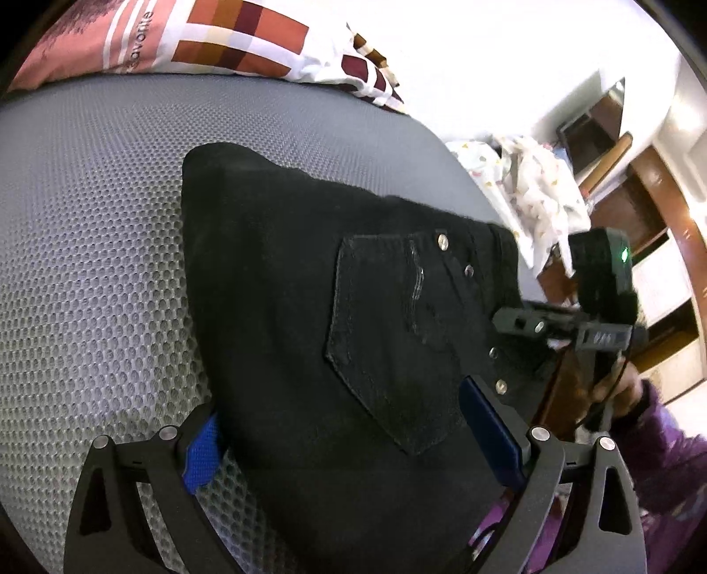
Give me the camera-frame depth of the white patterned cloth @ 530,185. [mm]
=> About 691 mm from the camera.
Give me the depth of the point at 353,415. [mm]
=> About 100 mm from the camera.
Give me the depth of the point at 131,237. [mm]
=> About 109 mm from the camera.
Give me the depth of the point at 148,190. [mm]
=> About 125 mm from the camera.
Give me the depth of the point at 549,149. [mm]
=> About 791 mm from the camera.
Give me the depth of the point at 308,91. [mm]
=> About 308 mm from the camera.
